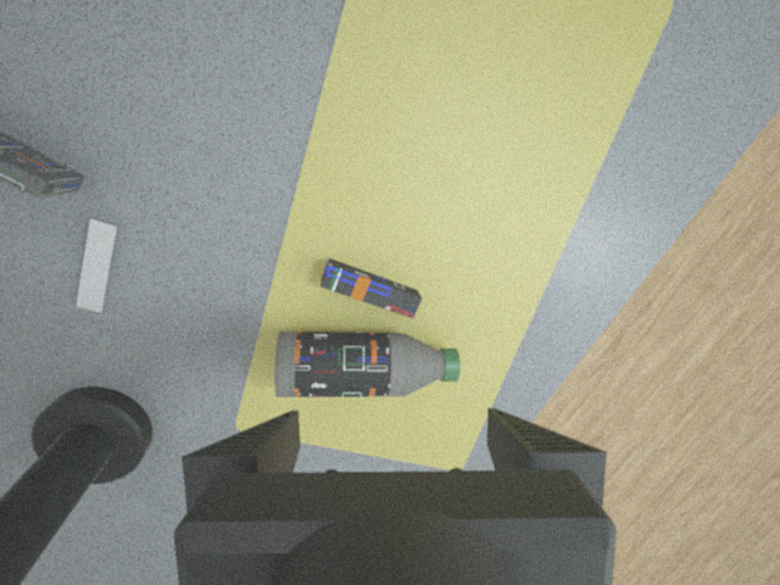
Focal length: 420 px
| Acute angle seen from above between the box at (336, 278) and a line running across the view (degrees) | 23 degrees |
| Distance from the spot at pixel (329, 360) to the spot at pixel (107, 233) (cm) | 19.6 centimetres |
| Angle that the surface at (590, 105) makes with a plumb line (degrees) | 90 degrees |
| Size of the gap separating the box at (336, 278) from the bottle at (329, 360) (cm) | 1.5 centimetres |
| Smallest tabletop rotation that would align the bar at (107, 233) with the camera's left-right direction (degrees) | 70 degrees |
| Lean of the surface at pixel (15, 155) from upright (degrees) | 0 degrees |
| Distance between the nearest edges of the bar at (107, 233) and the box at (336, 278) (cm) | 16.0 centimetres |
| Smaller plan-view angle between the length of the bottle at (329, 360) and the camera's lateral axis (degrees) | 4 degrees |
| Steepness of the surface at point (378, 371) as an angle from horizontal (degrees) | 17 degrees |
